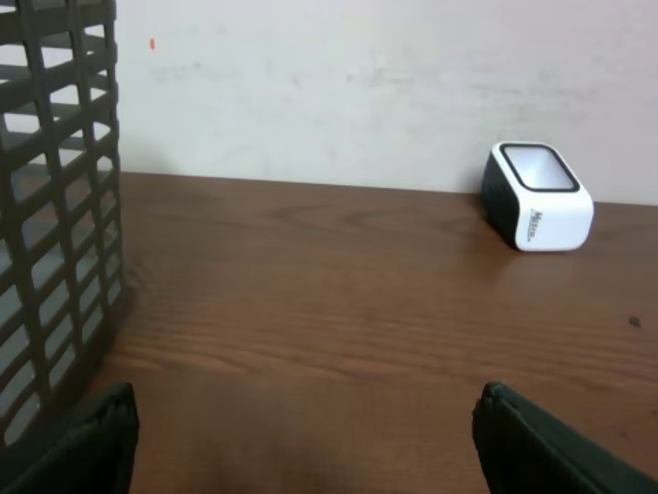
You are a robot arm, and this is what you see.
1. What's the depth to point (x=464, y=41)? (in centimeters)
About 53.9 cm
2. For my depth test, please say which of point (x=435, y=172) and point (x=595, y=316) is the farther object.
Point (x=435, y=172)
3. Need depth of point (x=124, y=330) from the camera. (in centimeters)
About 33.9 cm
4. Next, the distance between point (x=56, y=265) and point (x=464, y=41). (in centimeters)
About 50.6 cm
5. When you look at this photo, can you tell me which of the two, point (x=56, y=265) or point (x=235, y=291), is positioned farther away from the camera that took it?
Point (x=235, y=291)
